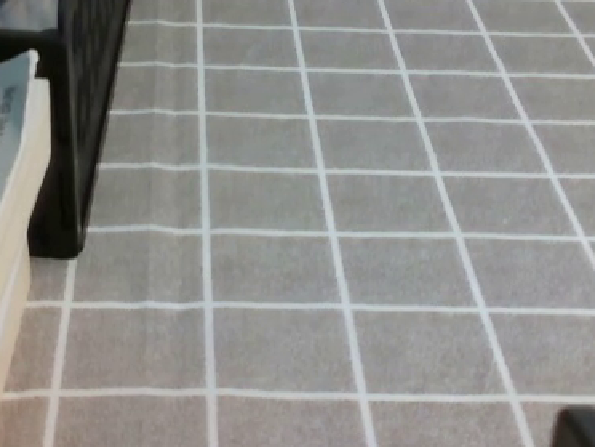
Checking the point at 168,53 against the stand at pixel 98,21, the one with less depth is the stand at pixel 98,21.
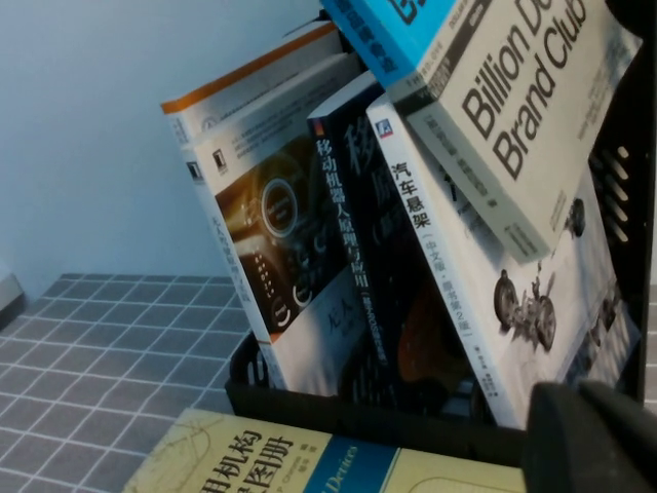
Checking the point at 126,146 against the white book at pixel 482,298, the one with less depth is the white book at pixel 482,298.
